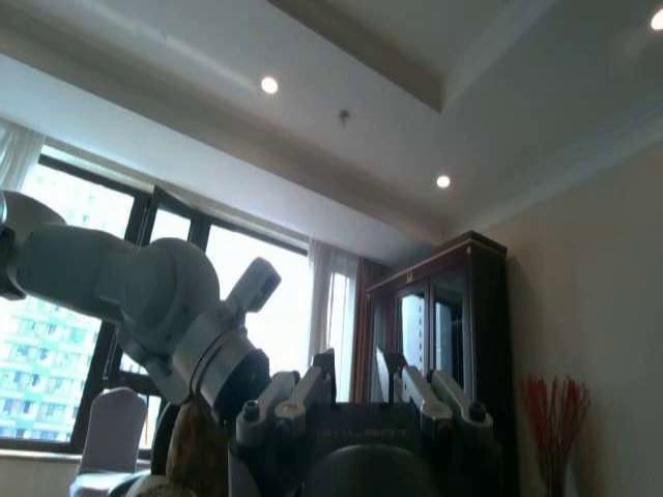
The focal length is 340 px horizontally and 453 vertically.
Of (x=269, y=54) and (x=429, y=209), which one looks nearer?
(x=269, y=54)

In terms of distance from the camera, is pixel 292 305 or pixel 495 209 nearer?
pixel 495 209

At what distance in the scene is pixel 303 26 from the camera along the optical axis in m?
1.987

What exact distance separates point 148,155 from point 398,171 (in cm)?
214.7

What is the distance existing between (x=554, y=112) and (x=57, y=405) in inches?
164.14

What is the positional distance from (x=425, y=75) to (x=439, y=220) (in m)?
1.489

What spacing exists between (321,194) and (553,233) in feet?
6.079

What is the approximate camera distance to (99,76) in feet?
7.635

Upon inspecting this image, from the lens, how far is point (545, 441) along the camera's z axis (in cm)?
209.1

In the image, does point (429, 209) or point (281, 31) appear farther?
point (429, 209)

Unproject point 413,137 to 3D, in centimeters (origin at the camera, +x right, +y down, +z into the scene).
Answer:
(62.4, -67.9, 264.9)

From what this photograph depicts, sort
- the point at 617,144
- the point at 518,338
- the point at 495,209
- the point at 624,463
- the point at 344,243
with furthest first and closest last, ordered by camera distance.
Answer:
the point at 344,243 > the point at 495,209 > the point at 518,338 > the point at 617,144 > the point at 624,463

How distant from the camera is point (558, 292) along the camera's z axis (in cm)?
241.1

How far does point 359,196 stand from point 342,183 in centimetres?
19.7

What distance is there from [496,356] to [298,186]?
1.891 metres

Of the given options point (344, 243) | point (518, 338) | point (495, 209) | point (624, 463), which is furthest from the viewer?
point (344, 243)

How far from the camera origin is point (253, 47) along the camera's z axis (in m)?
2.156

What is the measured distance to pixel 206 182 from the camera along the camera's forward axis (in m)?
3.060

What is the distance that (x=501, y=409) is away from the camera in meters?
2.449

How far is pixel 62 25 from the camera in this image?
2.209 meters

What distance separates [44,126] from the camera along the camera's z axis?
2.689 m

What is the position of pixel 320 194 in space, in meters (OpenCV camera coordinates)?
(-0.123, -0.385, 2.985)

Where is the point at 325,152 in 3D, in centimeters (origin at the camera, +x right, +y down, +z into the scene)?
(-7.6, -64.8, 293.0)
